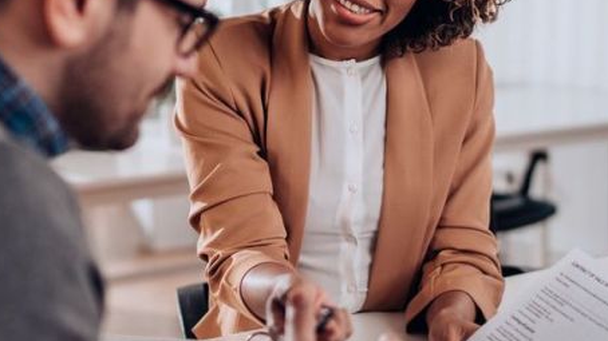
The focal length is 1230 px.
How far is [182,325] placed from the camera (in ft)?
6.72

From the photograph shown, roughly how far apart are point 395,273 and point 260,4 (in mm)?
2725

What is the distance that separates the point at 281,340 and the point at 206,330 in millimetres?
495

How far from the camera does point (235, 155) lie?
1861 mm

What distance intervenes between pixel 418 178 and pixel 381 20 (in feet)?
0.83

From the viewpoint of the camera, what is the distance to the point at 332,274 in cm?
195

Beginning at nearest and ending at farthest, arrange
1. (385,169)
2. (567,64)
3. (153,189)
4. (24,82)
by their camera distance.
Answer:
(24,82) < (385,169) < (153,189) < (567,64)

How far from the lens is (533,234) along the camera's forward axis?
4.78m

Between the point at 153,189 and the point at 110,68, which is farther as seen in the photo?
the point at 153,189

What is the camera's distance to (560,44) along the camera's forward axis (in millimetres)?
4416

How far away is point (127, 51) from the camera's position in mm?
953

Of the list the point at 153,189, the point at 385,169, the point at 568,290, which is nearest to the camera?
the point at 568,290

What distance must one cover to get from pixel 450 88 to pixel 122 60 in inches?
43.4

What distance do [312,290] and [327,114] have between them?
70cm

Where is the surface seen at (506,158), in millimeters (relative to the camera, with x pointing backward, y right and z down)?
(-4822, 801, -48)

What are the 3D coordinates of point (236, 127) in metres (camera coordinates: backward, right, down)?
(-1.89, -0.10, -0.07)

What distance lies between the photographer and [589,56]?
431 cm

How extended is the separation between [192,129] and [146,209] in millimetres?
3232

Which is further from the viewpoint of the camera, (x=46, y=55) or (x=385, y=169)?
(x=385, y=169)

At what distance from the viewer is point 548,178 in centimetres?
459

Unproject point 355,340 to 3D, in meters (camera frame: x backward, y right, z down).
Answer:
(-1.66, 0.07, 0.23)

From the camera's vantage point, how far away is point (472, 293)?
5.72ft

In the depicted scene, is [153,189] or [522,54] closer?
[153,189]
